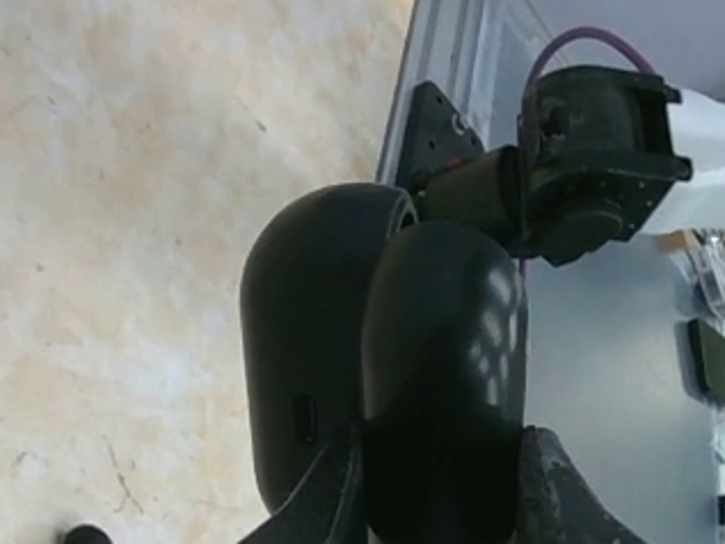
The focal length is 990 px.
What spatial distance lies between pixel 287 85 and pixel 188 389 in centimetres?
18.5

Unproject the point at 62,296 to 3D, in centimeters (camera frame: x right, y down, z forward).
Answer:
(-10.8, 0.9, 36.8)

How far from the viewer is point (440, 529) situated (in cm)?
13.4

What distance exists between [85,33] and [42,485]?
184 mm

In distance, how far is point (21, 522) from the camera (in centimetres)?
32.8

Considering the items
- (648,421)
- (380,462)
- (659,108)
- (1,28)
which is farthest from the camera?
(648,421)

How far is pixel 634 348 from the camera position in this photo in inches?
31.89

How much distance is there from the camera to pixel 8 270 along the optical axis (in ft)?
1.156

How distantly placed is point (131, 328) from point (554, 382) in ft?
1.173

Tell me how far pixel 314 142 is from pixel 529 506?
423 mm

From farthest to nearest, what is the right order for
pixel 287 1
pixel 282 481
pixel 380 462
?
pixel 287 1, pixel 282 481, pixel 380 462

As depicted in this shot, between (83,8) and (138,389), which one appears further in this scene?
(83,8)

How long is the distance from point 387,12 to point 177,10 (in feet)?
0.643

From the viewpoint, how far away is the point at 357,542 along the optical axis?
11.1 cm

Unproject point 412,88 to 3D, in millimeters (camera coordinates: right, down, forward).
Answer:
(32, -114, 624)

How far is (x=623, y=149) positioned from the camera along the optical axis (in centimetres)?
47.6

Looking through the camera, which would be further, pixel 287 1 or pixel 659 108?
pixel 287 1

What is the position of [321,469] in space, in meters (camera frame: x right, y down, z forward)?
(-0.005, 0.025, 0.125)

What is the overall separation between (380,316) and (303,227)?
0.079 feet

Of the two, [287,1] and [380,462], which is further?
[287,1]

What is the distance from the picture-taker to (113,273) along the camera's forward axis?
39.0cm

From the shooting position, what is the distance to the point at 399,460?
0.132m

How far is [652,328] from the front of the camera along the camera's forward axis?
2.820 ft
